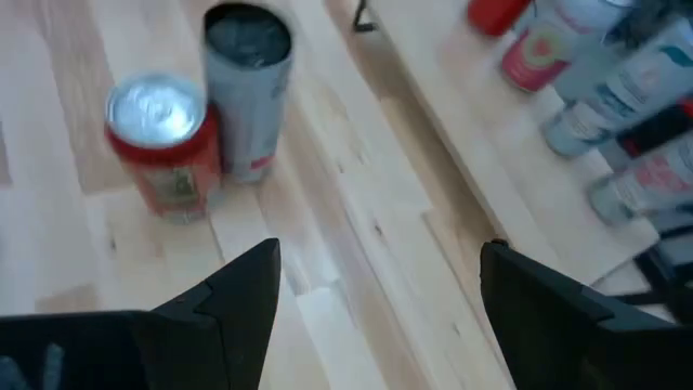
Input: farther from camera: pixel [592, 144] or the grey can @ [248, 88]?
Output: pixel [592, 144]
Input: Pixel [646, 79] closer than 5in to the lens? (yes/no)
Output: no
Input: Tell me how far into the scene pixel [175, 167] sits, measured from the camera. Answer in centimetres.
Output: 21.7cm
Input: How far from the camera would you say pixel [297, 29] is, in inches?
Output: 17.2in
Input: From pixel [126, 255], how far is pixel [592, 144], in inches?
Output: 18.3in
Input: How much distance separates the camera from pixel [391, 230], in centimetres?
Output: 35.8cm
